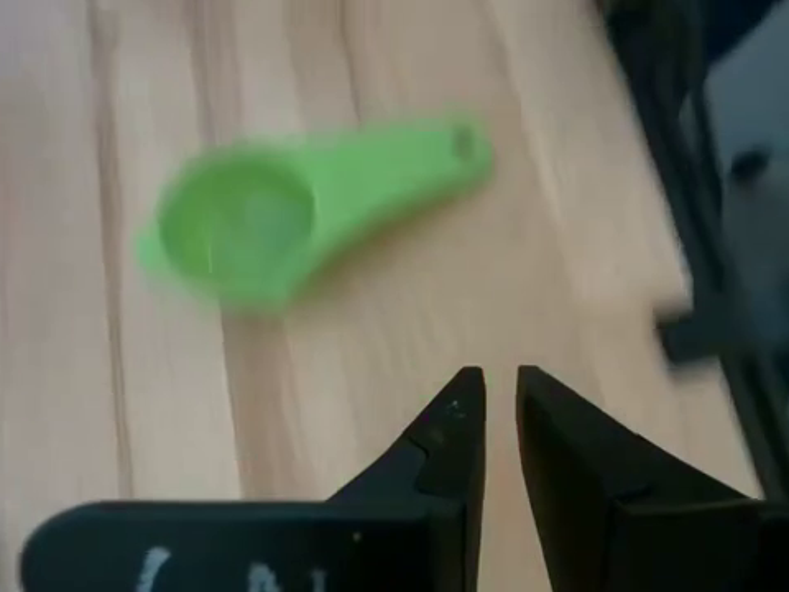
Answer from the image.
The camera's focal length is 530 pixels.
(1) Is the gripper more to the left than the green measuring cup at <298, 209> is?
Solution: No
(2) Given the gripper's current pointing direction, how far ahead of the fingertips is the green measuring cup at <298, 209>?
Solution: 9.9 cm
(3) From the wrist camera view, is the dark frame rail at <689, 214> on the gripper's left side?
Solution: No
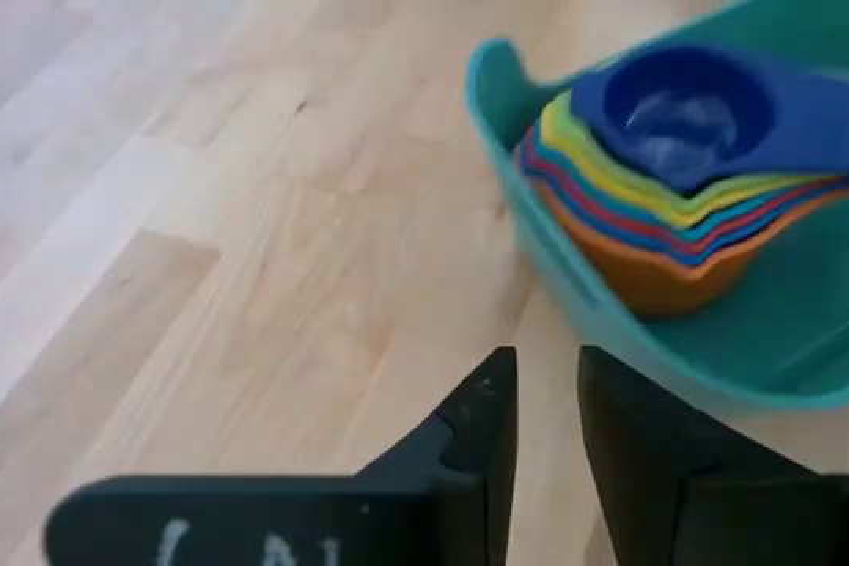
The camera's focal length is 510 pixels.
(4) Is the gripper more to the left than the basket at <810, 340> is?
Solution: Yes
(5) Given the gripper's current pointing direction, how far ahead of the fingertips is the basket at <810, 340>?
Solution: 7.1 cm
